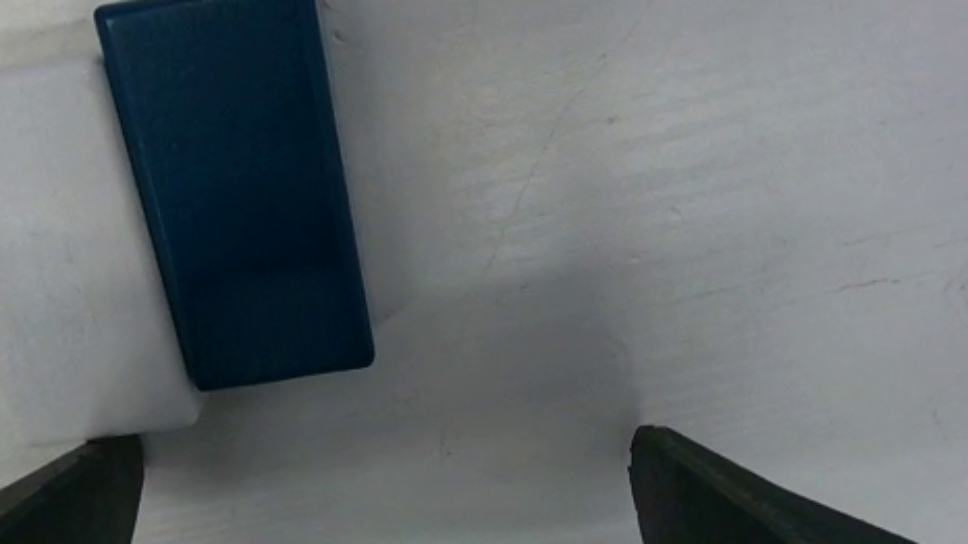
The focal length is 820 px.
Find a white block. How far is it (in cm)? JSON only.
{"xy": [19, 154], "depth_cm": 11.4}
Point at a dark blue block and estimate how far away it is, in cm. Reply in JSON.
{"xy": [219, 71], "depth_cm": 11.0}
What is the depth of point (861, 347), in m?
0.146
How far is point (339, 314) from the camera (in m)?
0.126
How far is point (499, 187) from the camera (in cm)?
13.2
